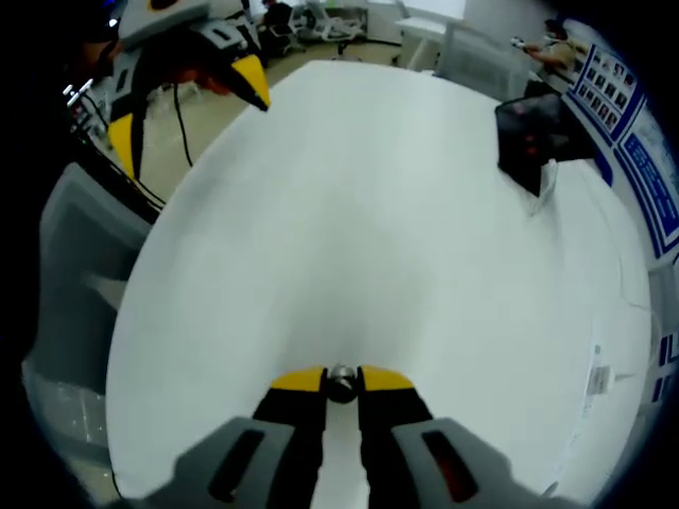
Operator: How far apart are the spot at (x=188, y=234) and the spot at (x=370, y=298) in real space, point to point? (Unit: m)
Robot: ~0.188 m
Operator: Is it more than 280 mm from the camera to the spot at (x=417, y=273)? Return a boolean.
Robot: false
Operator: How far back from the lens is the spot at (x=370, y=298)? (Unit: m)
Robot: Looks like 0.162 m.
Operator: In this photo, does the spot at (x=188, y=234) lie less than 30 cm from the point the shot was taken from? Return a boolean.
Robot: true
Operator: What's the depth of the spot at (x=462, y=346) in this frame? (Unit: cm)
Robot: Maybe 14.6 cm.
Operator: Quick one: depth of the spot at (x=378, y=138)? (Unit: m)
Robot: About 0.228 m from the camera.
